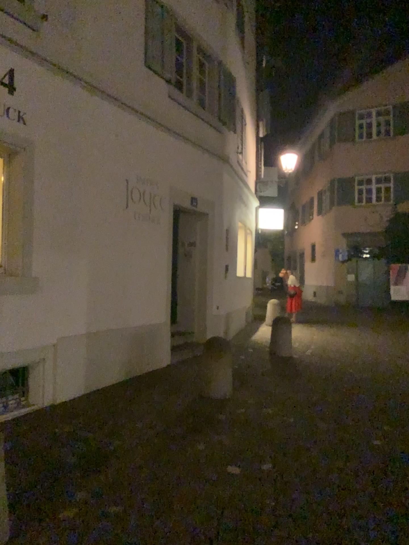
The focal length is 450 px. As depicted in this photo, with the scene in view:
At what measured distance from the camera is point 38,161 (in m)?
4.55

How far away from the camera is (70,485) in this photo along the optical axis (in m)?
3.06

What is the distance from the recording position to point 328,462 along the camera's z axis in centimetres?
361

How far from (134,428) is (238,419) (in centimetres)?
103

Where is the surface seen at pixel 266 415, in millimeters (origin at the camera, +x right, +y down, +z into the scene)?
(640, 1519, 4609)

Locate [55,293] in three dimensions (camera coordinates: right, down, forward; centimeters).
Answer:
(-155, 29, 472)

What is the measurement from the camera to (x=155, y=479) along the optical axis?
3172mm

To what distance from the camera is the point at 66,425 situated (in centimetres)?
415

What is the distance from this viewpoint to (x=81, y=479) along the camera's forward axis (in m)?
3.16

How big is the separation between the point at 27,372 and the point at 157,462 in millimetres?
1835

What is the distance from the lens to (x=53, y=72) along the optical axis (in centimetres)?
463

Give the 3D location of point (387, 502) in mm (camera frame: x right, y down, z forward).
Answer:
(1240, 1589, 3039)

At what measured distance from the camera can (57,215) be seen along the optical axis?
4754 mm

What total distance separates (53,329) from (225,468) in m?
2.34

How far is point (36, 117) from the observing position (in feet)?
14.7
